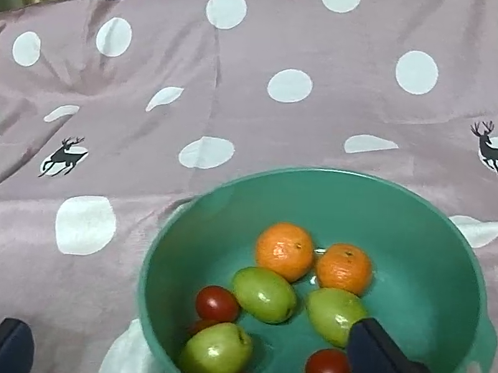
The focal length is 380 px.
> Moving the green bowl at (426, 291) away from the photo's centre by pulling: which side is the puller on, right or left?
right
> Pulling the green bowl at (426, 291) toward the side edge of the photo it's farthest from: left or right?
left
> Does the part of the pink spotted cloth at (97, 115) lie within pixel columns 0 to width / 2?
yes
